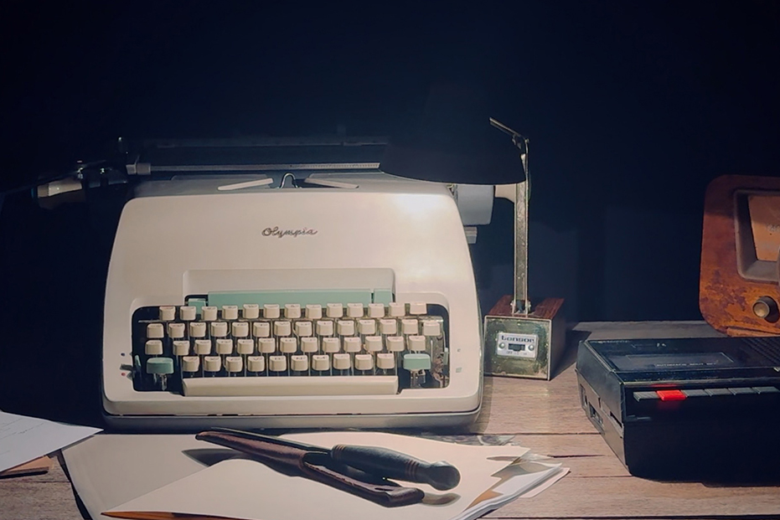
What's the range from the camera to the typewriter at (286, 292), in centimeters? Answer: 129.5
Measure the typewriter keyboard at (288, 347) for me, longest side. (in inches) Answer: 11.1
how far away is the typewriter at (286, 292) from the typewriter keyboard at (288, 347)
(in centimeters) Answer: 7.2
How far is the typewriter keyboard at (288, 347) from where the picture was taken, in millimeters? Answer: 1240
